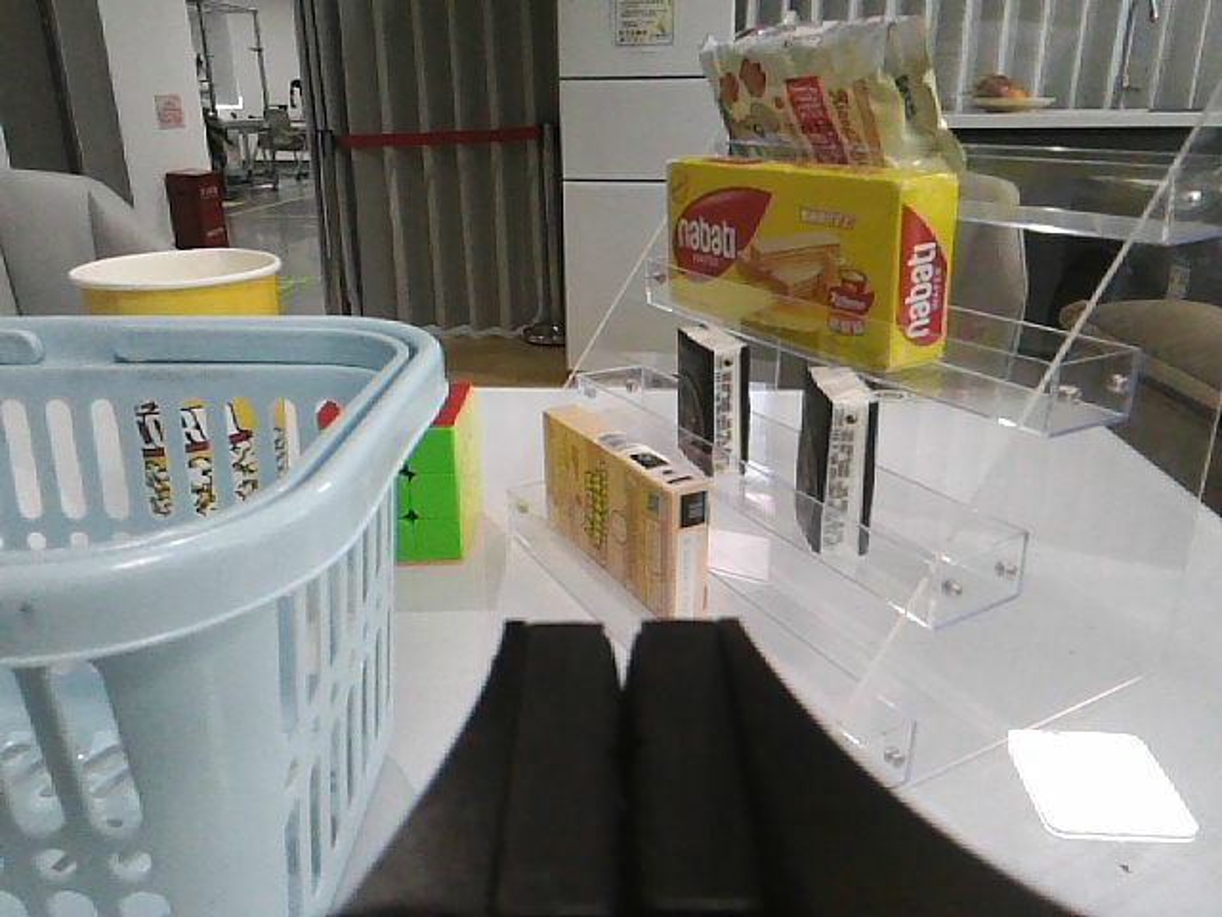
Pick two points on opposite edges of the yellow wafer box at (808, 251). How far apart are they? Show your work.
True span ≈ 9.2 cm
Edge pixels: (803, 345), (814, 164)
Span in pixels = √((814 − 803)² + (345 − 164)²) = 181 px
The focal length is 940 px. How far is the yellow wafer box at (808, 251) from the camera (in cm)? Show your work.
Depth = focal length × true span / span in pixels = 940 × 9.2 / 181 = 47.8 cm
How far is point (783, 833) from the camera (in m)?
0.076
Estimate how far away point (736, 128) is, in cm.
58.9
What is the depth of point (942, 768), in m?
0.406
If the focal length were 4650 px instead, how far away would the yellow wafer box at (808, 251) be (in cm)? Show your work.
Depth = focal length × true span / span in pixels = 4650 × 9.2 / 181 = 236.4 cm
